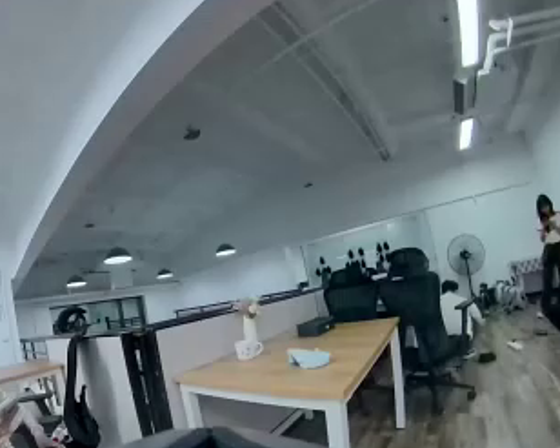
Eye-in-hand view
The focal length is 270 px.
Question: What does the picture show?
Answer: A tilted view of an office with a wooden table holding a few items, black office chairs, low partitions, a standing fan and people near the right side.

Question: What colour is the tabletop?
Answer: Light wood brown

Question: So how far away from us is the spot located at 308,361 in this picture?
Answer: 96 cm

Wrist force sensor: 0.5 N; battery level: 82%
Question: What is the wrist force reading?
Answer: 0.5 N

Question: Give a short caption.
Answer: Wooden table and black chairs in an office

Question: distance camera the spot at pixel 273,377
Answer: 90 cm

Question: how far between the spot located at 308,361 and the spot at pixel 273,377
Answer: 15 cm

